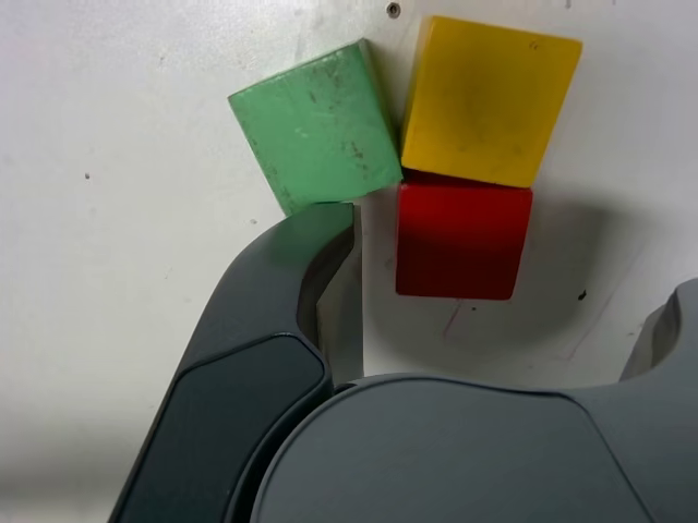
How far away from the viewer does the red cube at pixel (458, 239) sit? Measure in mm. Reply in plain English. From where the picture was taken, the red cube at pixel (458, 239) is about 136 mm away.
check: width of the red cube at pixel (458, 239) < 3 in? yes
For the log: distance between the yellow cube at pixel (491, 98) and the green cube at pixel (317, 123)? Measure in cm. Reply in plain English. The estimated distance from the green cube at pixel (317, 123) to the yellow cube at pixel (491, 98) is 4.9 cm.
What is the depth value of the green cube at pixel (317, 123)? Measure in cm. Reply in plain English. Looking through the camera, the green cube at pixel (317, 123) is about 12.3 cm away.
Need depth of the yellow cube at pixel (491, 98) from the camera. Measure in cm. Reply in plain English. The yellow cube at pixel (491, 98) sits 11.7 cm from the camera.
